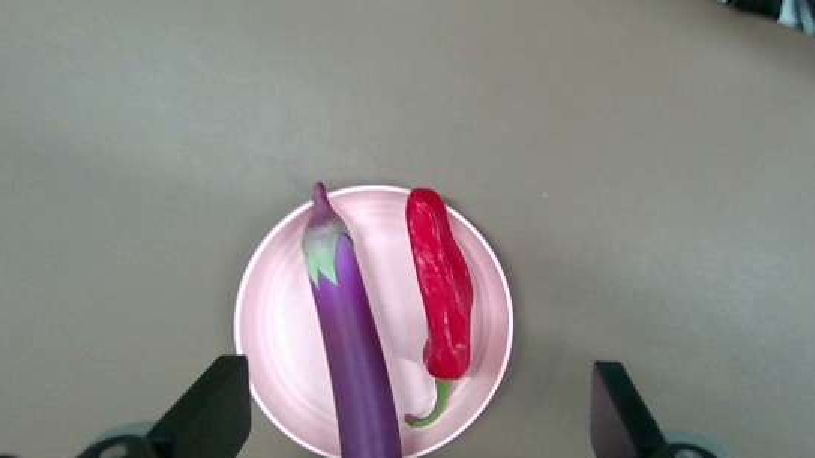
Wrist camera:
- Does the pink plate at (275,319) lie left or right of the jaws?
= left
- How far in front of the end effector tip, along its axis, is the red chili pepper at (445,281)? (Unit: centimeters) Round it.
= 23
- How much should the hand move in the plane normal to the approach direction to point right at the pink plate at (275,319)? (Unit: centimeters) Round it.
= left 13, then down 7
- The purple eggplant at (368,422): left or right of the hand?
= left
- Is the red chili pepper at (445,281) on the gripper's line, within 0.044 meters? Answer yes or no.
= Yes
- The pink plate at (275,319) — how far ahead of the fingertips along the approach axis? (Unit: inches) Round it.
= 10
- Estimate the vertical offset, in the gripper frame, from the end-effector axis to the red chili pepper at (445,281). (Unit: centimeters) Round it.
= down 3
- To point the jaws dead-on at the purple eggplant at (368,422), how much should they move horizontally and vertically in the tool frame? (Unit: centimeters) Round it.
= left 5, then down 12
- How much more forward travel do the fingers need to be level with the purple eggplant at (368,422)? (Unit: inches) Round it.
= 8
